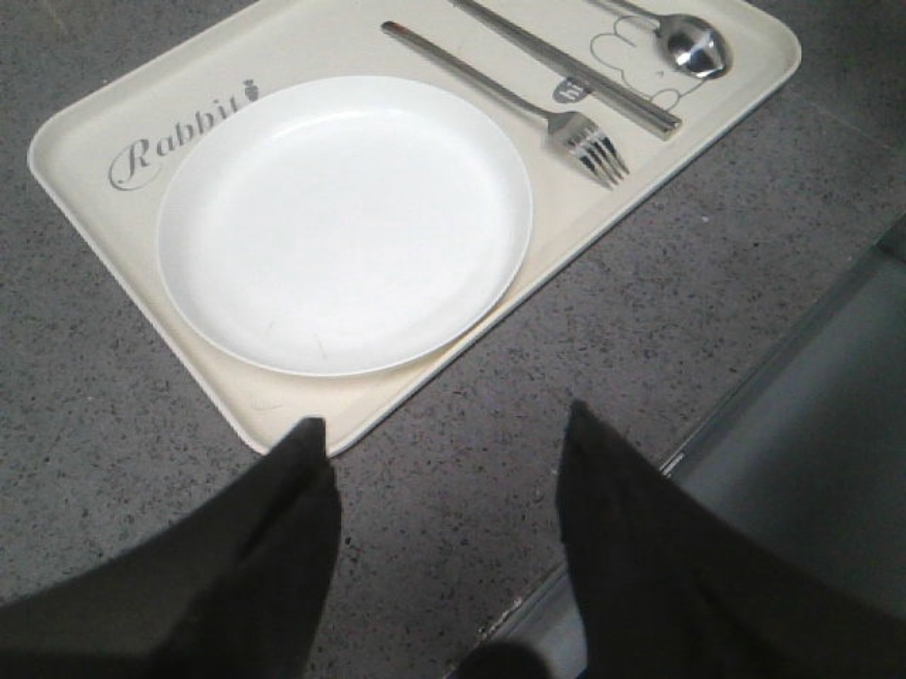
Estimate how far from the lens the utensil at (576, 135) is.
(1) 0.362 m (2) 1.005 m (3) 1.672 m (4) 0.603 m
1
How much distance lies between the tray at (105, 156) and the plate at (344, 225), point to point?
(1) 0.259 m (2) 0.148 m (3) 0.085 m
2
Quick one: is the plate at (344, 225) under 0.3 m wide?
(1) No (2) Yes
2
